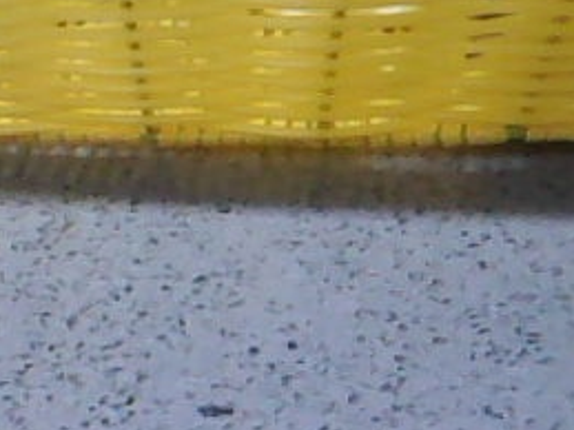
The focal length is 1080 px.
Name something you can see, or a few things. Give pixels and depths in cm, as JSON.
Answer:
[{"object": "basket wall", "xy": [229, 27], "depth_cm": 21.6}]

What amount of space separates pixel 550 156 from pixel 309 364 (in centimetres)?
9.4

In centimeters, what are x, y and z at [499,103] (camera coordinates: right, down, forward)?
(4.5, -2.3, 23.4)

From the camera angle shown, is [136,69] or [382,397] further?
[136,69]

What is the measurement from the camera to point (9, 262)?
22.8 centimetres

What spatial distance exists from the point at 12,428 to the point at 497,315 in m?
0.10

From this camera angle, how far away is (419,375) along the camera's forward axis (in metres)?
0.20

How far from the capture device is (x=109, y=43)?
22.2cm

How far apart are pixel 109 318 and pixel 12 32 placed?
0.06 meters

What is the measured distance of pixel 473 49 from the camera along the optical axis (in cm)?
21.9

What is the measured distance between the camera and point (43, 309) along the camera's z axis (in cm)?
21.4

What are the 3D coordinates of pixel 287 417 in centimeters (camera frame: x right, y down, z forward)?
(0.0, 3.6, 19.0)

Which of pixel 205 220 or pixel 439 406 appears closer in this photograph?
pixel 439 406

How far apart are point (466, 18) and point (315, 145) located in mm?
64

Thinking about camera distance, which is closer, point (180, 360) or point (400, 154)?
point (180, 360)

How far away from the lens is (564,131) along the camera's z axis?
24.2cm

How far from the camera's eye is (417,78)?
22.7cm

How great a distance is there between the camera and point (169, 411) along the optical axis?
191 millimetres
